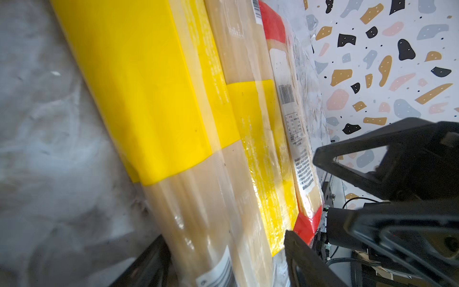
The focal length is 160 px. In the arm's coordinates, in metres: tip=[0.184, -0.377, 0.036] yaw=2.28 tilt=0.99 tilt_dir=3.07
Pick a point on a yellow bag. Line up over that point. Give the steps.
Yellow bag: pixel (149, 87)
Going straight down, the gripper lands at: (225, 244)
Offset right in the picture ~ -0.050 m
Offset up in the picture ~ 0.071 m
Picture right, in the arm's axes = (cos(yaw), sin(yaw)) = (cos(2.28), sin(2.28)) = (-0.651, 0.759)
Picture up, in the arm's axes = (-sin(yaw), cos(yaw)) = (-0.759, -0.651)
Move = offset right * picture right + offset up * picture up = -0.050 * (-0.651, 0.759) + 0.071 * (-0.759, -0.651) = (-0.021, -0.084) m
New position = tip + move = (0.184, -0.377) + (-0.021, -0.084) = (0.163, -0.461) m
Length of the move = sqrt((-0.021)**2 + (-0.084)**2) = 0.087 m
Lined up already (within 0.02 m)? 0.087 >= 0.02, so no
